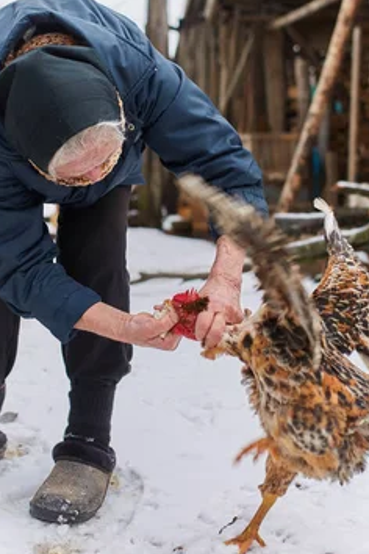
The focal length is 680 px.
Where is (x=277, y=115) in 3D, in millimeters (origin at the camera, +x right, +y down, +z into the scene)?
(1258, -2189, 9106)

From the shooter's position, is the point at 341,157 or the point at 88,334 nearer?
the point at 88,334

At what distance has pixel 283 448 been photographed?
180cm

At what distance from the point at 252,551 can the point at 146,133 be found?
4.00ft

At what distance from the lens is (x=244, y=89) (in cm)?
925

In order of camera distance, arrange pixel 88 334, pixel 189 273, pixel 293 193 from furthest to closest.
pixel 293 193, pixel 189 273, pixel 88 334

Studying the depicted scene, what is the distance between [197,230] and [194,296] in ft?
19.4

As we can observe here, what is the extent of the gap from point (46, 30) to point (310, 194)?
8.44 meters

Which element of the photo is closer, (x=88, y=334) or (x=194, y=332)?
(x=194, y=332)

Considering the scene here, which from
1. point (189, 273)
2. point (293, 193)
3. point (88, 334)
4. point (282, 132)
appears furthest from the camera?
point (282, 132)

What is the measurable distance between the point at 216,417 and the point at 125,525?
85cm

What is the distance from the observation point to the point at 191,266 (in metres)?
5.69

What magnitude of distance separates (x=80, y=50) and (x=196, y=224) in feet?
20.3

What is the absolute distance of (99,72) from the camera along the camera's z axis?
158cm

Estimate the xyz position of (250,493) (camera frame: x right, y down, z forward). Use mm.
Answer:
(211, 683, 2218)

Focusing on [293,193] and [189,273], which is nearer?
[189,273]

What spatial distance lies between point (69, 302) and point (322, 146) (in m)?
8.97

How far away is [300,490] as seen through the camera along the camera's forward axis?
2228mm

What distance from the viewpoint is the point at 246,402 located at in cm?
298

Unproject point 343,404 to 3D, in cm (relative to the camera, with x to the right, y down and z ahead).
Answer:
(40, 32, 175)

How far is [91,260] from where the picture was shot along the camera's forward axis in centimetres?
220

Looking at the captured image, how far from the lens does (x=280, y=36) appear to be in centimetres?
930

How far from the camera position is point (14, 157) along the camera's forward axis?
1.76 metres
